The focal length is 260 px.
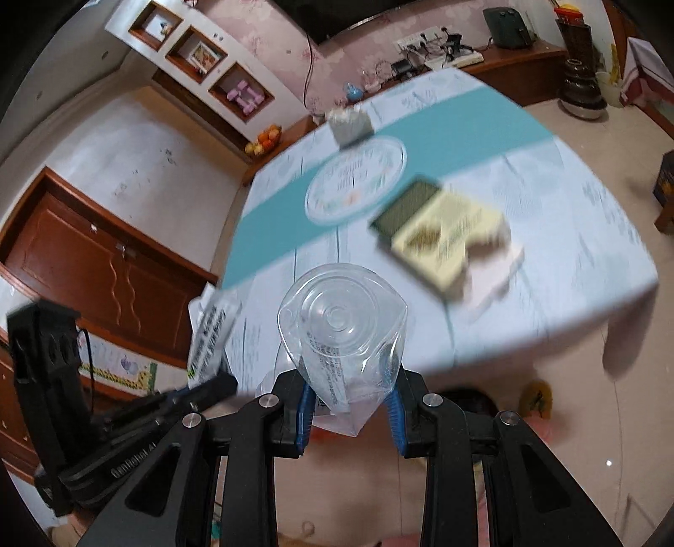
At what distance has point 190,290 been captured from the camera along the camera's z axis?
80.97 inches

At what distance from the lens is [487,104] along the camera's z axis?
0.294 m

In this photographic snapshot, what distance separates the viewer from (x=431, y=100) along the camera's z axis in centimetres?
37.9

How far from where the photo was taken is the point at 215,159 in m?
2.545

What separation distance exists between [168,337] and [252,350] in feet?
6.501

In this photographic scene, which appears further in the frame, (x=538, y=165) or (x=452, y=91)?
(x=452, y=91)

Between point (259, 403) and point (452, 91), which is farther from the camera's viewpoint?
point (452, 91)

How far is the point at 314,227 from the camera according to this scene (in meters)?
0.383

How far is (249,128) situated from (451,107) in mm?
1615

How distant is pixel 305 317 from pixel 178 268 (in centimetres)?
236.1

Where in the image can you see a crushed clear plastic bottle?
[341, 332]

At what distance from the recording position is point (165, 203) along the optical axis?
6.229 ft

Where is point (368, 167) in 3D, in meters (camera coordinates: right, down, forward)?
(0.032, -0.193, 0.378)

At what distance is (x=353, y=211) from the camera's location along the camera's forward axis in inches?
13.68

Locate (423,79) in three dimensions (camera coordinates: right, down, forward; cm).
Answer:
(17.8, -49.2, 43.9)

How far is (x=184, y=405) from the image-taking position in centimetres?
13.3

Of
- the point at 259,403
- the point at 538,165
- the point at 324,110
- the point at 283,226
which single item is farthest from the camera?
the point at 324,110

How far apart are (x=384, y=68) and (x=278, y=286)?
5.511 ft
